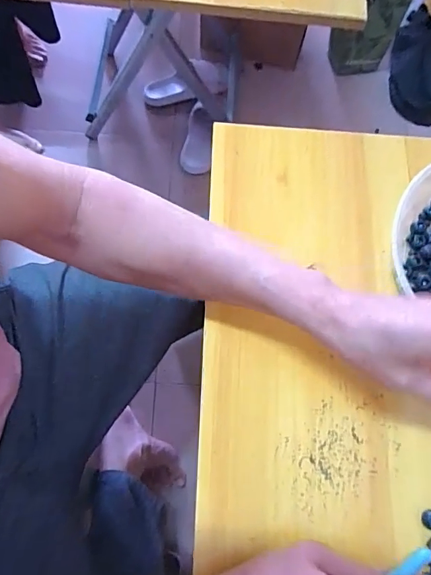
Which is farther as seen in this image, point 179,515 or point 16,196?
point 179,515

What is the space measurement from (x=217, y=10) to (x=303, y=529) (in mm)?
587

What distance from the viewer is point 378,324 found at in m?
0.300

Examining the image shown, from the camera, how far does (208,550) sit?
34.0 centimetres

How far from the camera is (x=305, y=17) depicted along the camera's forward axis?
55.3cm

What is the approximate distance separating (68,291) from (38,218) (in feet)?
0.731

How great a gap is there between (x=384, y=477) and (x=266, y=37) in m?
1.024

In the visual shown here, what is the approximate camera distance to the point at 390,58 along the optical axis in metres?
1.157

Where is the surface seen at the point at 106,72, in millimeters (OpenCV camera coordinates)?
(-286, -559, 1151)

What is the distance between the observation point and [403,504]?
1.183ft

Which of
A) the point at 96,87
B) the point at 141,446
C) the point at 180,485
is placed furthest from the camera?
the point at 96,87

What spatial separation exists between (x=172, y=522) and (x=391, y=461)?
0.554 m

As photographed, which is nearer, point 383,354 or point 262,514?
point 383,354

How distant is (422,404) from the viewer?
390mm

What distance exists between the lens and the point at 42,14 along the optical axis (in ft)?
3.051

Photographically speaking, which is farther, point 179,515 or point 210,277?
point 179,515

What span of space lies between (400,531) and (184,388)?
56.0cm

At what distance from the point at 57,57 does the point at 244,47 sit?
483 millimetres

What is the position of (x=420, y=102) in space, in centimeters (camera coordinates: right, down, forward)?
(57.4, -51.3, 121.6)

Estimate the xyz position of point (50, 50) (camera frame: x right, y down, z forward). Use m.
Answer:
(-0.427, -0.606, 1.137)

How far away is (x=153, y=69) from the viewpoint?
3.563 feet

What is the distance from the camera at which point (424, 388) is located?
311 mm

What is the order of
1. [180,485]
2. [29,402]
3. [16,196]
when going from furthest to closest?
[180,485], [29,402], [16,196]
